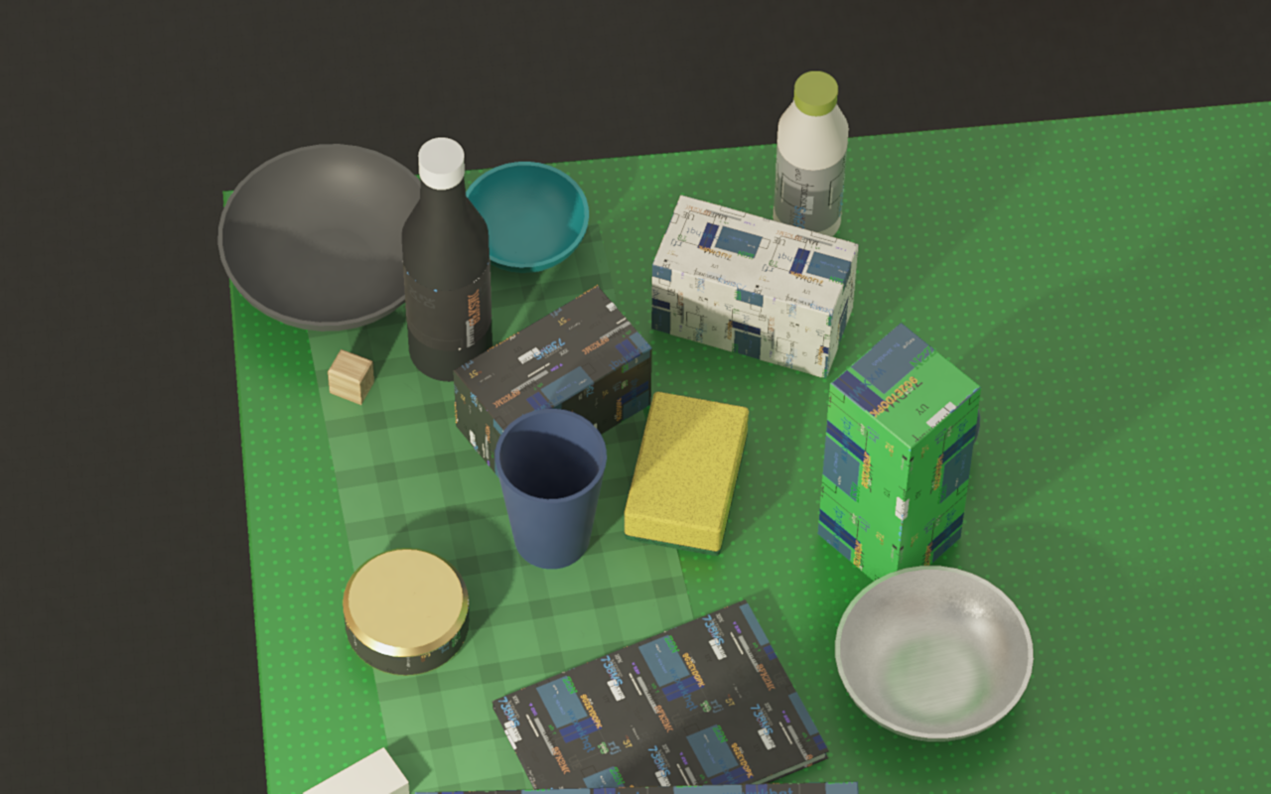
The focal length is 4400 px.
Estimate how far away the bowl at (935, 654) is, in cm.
302.8
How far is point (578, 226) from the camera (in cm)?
316.8
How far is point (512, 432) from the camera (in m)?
2.972
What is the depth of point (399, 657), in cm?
295.9
